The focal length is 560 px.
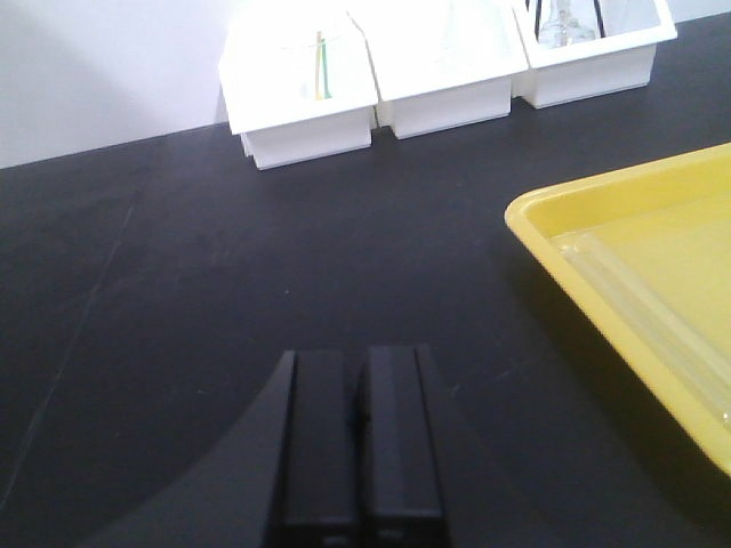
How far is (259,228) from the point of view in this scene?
1.676ft

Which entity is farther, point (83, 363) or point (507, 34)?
point (507, 34)

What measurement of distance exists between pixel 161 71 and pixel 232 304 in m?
0.473

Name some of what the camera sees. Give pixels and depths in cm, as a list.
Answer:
- tray [640, 297]: 34.7 cm

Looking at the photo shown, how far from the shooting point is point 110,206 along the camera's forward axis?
61.7cm

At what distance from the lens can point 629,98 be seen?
24.10 inches

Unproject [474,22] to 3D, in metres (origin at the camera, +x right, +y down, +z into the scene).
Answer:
(0.145, -0.273, 0.679)

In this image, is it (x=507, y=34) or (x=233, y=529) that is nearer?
(x=233, y=529)

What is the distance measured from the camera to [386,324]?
367 mm

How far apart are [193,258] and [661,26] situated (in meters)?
0.524

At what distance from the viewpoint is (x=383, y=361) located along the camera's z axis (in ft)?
0.345

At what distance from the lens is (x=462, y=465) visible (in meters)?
0.081

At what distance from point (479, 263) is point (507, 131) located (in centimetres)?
24.4

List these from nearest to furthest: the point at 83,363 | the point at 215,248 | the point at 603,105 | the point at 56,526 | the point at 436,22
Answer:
the point at 56,526, the point at 83,363, the point at 215,248, the point at 603,105, the point at 436,22

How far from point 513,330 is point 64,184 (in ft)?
1.942

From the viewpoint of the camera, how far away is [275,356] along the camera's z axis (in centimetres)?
36.0

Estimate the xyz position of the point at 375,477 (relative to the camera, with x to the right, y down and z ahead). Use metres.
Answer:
(0.003, 0.032, 0.079)

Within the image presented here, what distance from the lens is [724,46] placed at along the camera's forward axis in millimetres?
699
